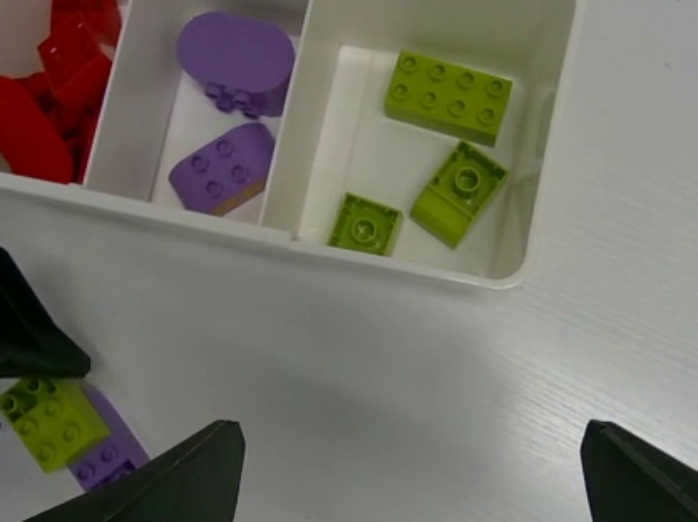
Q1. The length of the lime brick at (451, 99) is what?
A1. 0.064 metres

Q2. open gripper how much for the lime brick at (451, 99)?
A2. 0.036 metres

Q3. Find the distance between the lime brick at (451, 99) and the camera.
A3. 0.353 metres

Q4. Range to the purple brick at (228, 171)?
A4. 0.350 metres

